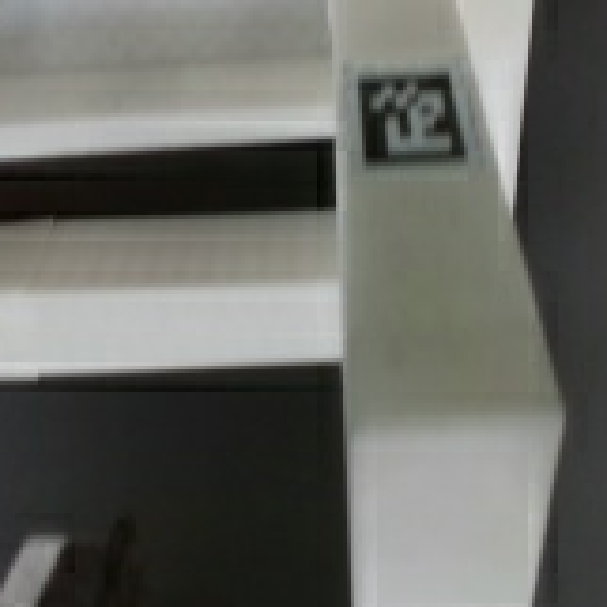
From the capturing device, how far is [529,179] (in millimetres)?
228

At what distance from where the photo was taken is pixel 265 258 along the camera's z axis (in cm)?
22.4

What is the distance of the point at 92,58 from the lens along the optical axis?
0.215 metres

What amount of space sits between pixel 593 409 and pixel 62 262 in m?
0.227

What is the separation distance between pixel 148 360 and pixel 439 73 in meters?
0.138

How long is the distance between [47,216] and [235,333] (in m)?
0.082

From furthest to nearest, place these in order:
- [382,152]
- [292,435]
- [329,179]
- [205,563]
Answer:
[205,563]
[292,435]
[329,179]
[382,152]

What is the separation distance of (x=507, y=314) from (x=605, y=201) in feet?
0.540

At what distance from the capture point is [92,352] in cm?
22.7

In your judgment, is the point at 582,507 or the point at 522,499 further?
the point at 582,507

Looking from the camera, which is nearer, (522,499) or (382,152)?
(522,499)

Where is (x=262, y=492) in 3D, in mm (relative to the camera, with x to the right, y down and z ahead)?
(-19, 50, 286)

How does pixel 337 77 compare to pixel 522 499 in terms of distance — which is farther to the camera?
pixel 337 77

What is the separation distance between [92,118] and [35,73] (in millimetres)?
37

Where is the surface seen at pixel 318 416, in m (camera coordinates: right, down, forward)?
(0.007, 0.029, 0.270)

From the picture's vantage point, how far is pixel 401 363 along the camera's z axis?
0.090 meters

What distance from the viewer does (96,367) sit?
22.8 cm

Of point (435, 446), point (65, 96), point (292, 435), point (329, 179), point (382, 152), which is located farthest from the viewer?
point (292, 435)

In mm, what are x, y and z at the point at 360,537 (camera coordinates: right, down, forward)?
(9, 20, 92)

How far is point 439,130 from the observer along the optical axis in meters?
0.117

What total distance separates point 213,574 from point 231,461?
0.145ft

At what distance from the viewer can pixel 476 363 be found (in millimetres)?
89

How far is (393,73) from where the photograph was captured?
12.8cm
